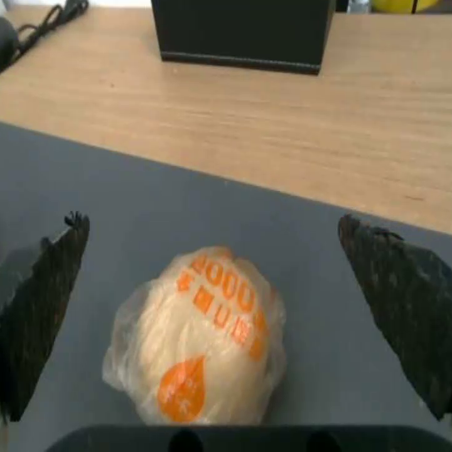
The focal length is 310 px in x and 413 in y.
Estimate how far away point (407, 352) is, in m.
0.089
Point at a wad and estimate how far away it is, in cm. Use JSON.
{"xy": [202, 336], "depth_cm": 14.1}
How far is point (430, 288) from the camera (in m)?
0.081
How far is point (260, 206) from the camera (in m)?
0.240
